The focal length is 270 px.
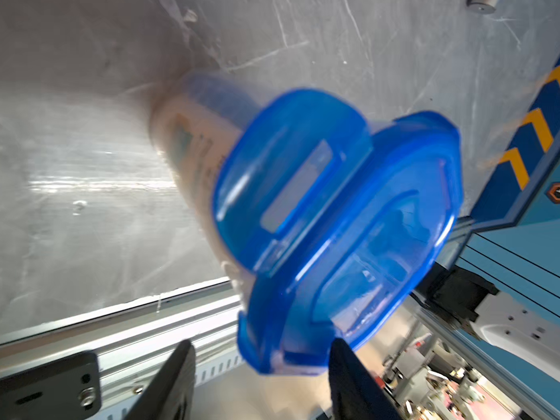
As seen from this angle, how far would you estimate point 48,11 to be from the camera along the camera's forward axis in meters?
0.114

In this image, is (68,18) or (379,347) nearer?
(68,18)

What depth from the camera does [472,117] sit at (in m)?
0.435

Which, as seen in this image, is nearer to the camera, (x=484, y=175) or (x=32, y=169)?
(x=32, y=169)

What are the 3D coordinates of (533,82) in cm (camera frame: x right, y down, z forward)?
(46.1, -22.0, 51.8)

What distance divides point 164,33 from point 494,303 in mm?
500

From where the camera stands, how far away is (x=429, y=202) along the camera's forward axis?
90 millimetres

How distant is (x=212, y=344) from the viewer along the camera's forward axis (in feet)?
1.006

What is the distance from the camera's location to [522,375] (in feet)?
2.173

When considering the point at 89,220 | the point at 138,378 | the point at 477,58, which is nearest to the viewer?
the point at 89,220

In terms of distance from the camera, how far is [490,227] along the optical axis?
70.1 centimetres

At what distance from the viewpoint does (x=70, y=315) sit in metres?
0.188

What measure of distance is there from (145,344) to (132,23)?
24.3 cm

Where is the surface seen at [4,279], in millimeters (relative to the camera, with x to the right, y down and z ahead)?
(-166, 39, 152)

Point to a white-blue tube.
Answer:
[186,140]

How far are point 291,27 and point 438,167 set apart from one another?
158 mm

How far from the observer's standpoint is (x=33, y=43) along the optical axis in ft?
0.378

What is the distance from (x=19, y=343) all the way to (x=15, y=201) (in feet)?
0.342
